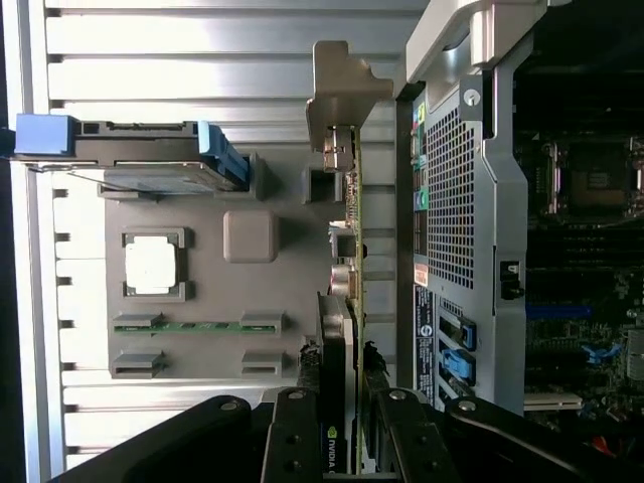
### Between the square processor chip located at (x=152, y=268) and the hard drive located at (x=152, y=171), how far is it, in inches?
About 5.6 inches

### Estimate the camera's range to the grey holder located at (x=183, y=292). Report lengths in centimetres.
About 34.2 centimetres

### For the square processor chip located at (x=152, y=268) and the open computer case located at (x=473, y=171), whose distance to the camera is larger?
The square processor chip

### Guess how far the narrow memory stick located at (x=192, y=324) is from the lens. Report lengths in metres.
About 0.346 metres

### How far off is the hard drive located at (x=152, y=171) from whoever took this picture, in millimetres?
About 219 millimetres

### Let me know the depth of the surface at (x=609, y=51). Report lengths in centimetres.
About 30.4 centimetres

